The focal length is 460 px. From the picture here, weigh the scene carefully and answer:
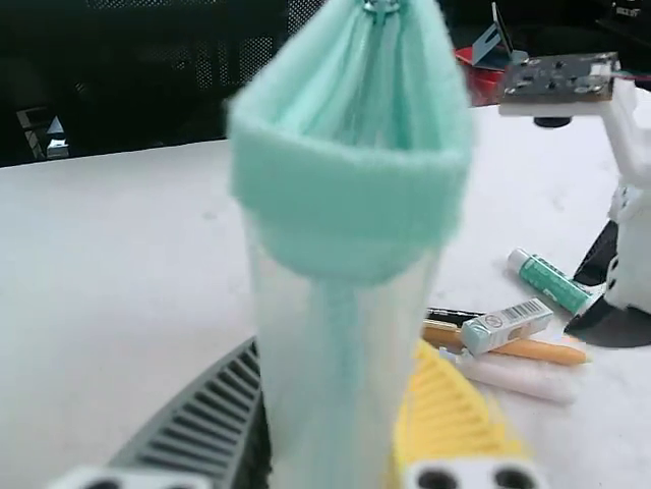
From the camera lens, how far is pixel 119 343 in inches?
11.30

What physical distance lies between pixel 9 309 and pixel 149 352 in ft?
0.35

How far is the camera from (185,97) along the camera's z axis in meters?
0.55

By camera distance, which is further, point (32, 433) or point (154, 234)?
point (154, 234)

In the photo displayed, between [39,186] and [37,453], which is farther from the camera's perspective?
[39,186]

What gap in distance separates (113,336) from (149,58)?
0.35m

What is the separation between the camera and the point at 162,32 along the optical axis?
48.8 centimetres

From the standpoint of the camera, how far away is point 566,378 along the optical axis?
0.921ft

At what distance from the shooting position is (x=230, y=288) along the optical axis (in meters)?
0.32

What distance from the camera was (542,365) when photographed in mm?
288

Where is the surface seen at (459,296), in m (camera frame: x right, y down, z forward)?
(0.095, 0.037, 0.328)

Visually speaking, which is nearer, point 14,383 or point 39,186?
point 14,383

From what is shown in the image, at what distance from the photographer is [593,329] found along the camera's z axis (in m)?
0.21

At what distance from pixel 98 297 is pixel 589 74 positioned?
30.6 cm

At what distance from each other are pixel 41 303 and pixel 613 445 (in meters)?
0.36

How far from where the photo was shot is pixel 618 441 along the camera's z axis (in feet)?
0.82

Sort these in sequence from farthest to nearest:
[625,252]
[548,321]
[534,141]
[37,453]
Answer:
[534,141] > [548,321] > [37,453] > [625,252]

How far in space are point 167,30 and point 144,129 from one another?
0.13 metres

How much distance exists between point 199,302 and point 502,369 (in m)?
0.20

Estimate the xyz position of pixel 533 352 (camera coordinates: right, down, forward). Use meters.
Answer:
(0.131, 0.068, 0.290)

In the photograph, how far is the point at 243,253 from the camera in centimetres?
35.2

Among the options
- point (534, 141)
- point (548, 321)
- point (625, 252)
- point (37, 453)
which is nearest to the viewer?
point (625, 252)

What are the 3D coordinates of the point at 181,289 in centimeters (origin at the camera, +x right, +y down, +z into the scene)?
(-10.1, 3.2, 32.3)
